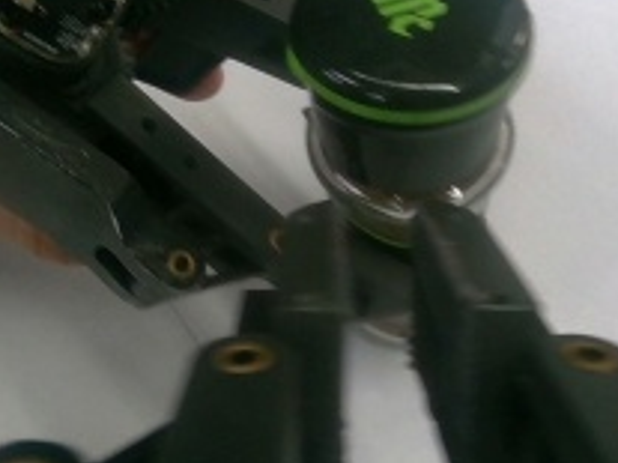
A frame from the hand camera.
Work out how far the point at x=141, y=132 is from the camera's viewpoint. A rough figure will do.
About 12 cm
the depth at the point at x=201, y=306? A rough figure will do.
About 20 cm
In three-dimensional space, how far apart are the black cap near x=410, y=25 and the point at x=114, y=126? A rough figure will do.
About 5 cm
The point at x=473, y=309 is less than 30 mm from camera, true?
No
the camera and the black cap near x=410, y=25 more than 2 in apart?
Yes
